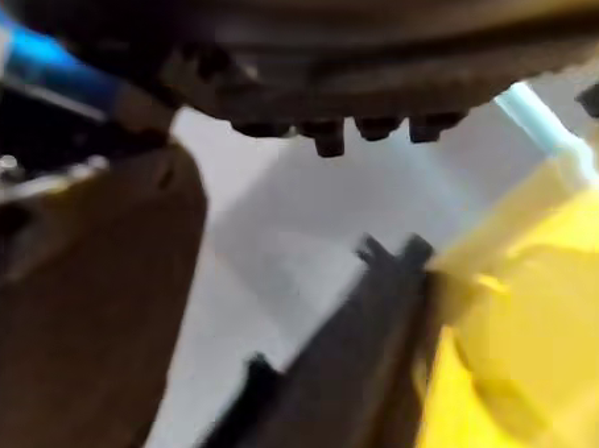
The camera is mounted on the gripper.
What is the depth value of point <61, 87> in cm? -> Around 5.7 cm.
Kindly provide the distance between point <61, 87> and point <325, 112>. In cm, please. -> Around 4.2 cm, point to point.
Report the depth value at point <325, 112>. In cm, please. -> Roughly 7.3 cm from the viewpoint.
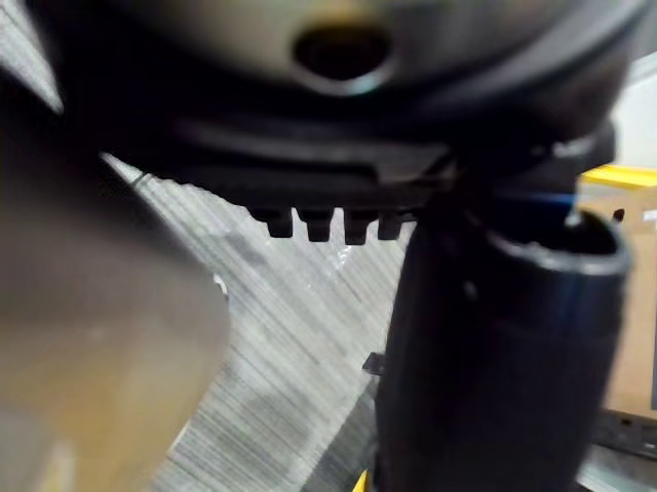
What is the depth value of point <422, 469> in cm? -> Around 5.5 cm.
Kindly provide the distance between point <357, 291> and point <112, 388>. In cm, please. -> Around 77.8 cm, point to point.
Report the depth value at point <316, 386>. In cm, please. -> Roughly 76.9 cm from the viewpoint.
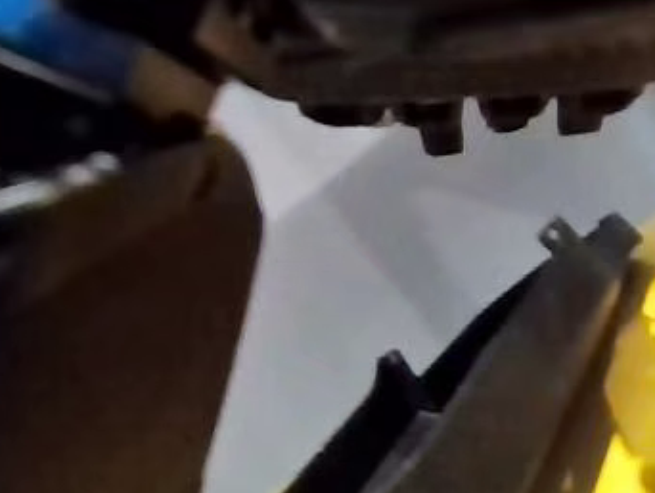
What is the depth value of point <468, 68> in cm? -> Around 6.2 cm.
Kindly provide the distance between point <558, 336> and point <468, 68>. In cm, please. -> Around 12.6 cm, point to point.
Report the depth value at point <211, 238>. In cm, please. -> Roughly 7.3 cm from the viewpoint.
